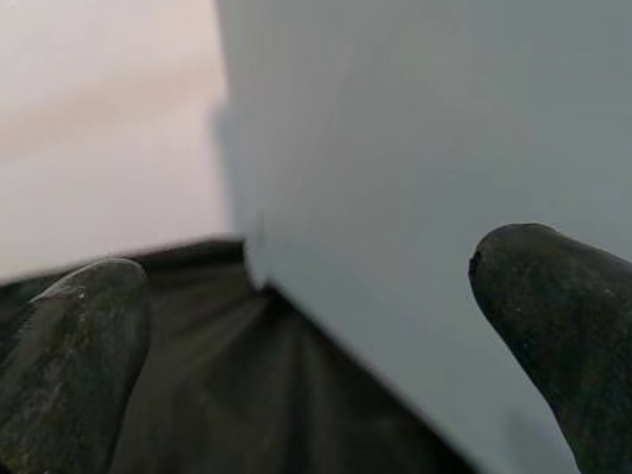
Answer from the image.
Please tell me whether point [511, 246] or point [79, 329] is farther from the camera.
point [511, 246]
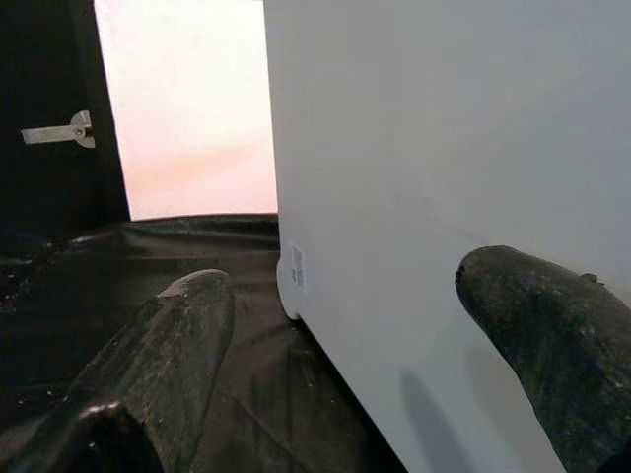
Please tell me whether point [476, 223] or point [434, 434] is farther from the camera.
point [434, 434]
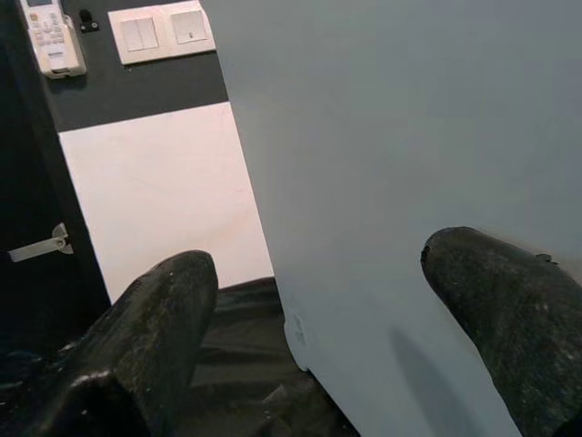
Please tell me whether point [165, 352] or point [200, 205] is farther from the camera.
point [200, 205]
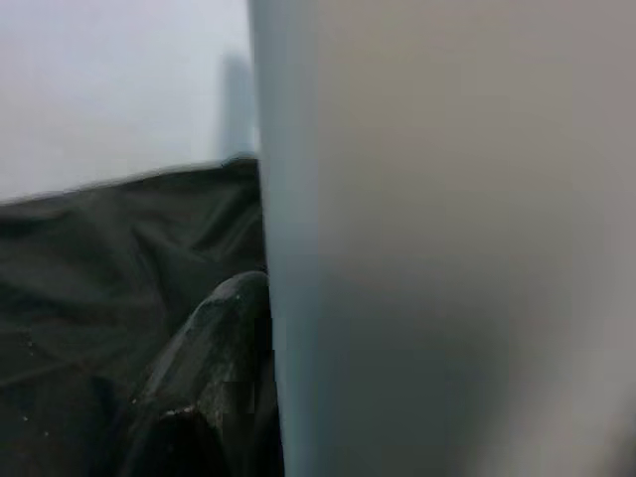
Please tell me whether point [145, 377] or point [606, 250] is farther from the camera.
point [606, 250]
